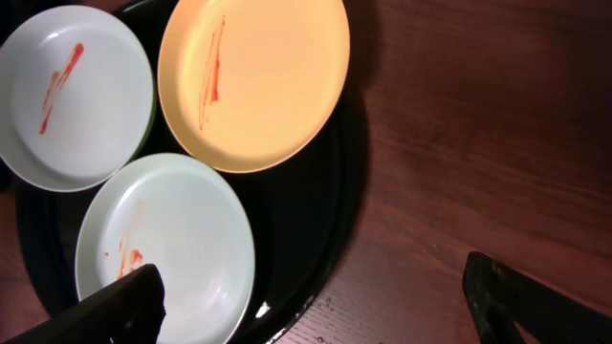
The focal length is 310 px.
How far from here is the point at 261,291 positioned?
260mm

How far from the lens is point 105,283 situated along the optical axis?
30.1cm

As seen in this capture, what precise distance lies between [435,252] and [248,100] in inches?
7.73

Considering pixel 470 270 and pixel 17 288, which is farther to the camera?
pixel 17 288

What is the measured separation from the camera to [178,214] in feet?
0.949

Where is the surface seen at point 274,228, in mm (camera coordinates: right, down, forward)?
(-24, 49, 264)

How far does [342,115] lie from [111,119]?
0.765 feet

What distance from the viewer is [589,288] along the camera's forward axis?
0.667ft

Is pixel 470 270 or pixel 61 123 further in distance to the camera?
pixel 61 123

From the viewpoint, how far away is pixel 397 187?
0.244 metres

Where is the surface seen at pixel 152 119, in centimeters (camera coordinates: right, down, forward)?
(-14.3, -4.8, 29.3)

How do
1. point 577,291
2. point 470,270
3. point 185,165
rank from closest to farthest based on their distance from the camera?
point 470,270, point 577,291, point 185,165

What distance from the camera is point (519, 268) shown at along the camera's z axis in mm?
215

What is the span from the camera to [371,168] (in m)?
0.252

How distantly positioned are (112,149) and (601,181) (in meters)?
0.407

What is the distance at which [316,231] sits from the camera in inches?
9.96

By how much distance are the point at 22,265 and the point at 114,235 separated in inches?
5.50
